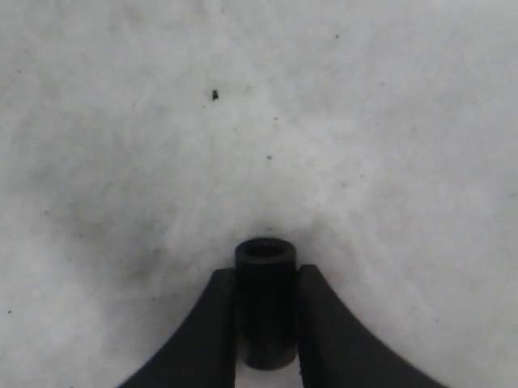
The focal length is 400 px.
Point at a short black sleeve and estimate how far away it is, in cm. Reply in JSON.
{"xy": [266, 303], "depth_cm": 10.9}
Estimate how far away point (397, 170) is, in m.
0.127
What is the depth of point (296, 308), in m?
0.105
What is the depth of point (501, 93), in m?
0.124
